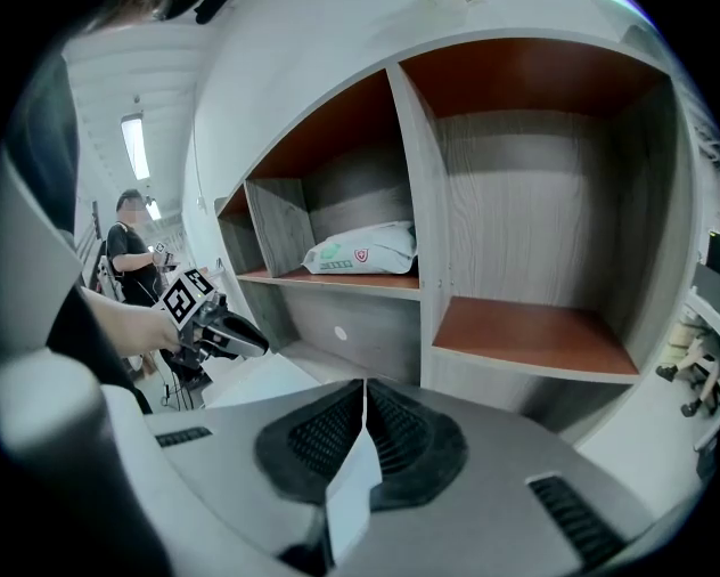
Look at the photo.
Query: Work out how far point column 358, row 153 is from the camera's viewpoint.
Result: 25.9cm.
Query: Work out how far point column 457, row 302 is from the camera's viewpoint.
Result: 24.3cm.
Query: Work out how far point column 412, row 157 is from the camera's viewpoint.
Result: 11.2cm.
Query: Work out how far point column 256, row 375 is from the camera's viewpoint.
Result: 52.5cm.
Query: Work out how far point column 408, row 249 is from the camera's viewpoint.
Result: 17.8cm.
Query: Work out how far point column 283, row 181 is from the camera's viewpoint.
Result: 32.5cm.
